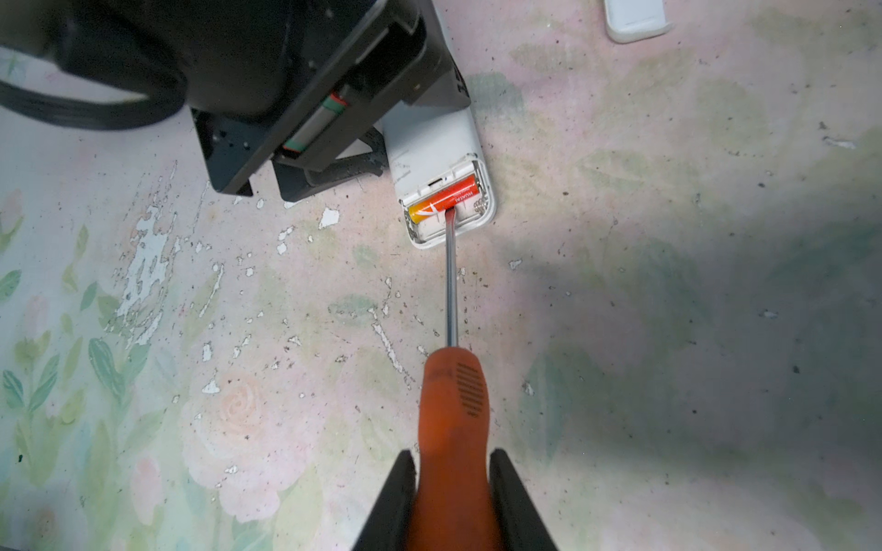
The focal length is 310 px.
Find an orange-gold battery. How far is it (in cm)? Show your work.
Pixel: (455, 193)
Edges: (409, 217), (476, 183)
Size in the image = √((476 - 409)² + (217 - 183)²) = 75 px
True size ≈ 4.2 cm
Depth = focal length × true size / size in the image = 310 × 4.2 / 75 = 17.4 cm
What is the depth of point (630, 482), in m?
0.144
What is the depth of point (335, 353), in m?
0.197
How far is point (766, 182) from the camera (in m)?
0.145
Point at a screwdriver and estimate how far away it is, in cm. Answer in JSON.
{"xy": [451, 515], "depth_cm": 6.7}
